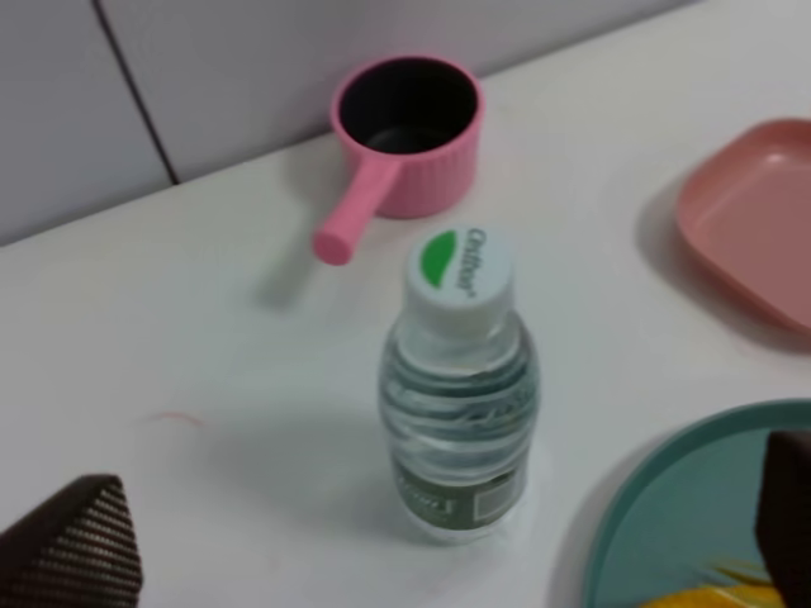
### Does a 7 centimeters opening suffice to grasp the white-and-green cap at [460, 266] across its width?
Yep

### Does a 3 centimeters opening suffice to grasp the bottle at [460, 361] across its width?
Nope

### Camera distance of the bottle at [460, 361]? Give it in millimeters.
Depth: 271 millimeters.

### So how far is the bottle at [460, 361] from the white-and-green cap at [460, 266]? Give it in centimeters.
Around 3.5 centimeters.

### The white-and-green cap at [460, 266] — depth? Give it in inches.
It's about 10.2 inches away.

